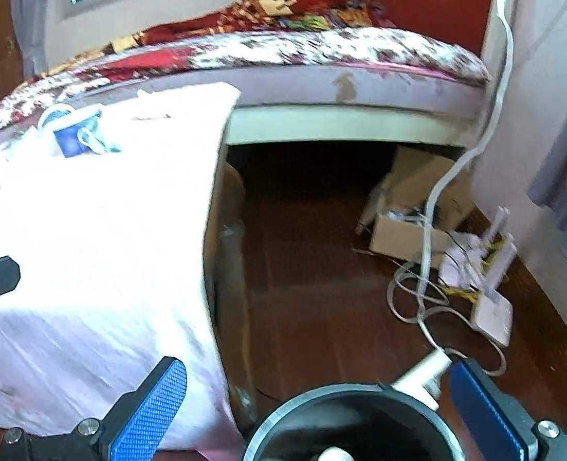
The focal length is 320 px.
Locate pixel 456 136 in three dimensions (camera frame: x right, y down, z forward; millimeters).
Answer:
(504, -298, 816)

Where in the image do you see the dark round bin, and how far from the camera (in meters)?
(260, 435), 0.270 meters

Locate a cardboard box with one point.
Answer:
[405, 233]

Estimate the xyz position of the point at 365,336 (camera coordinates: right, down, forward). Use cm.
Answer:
(17.3, 22.5, 63.2)

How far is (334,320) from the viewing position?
669 mm

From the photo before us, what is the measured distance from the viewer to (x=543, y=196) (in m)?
0.459

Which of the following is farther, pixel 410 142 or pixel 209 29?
pixel 209 29

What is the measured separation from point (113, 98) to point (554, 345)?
48.24 inches

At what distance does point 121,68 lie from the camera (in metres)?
0.604

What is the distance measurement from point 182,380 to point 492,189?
39.21 inches

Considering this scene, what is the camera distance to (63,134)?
0.338 m

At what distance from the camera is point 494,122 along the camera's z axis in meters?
0.727

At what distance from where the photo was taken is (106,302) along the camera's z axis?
191 millimetres

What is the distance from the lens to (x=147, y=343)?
0.221 m

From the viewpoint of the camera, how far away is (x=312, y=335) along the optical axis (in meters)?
0.641

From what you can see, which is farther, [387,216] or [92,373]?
[387,216]

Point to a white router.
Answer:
(493,315)

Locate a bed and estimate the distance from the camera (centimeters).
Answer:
(314,83), 68.6 centimeters

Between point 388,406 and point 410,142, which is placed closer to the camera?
point 388,406

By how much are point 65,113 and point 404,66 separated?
753 millimetres

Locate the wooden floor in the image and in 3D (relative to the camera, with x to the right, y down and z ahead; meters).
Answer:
(314, 284), at (0.075, 0.130, 0.753)

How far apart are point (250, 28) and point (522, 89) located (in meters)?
1.178
